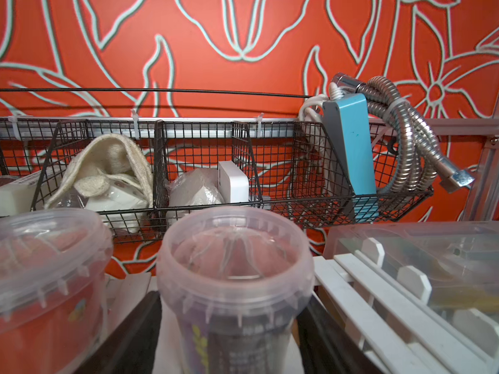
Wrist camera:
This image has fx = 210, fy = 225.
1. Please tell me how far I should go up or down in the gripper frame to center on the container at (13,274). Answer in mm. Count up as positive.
26
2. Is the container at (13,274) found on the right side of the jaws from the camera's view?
no
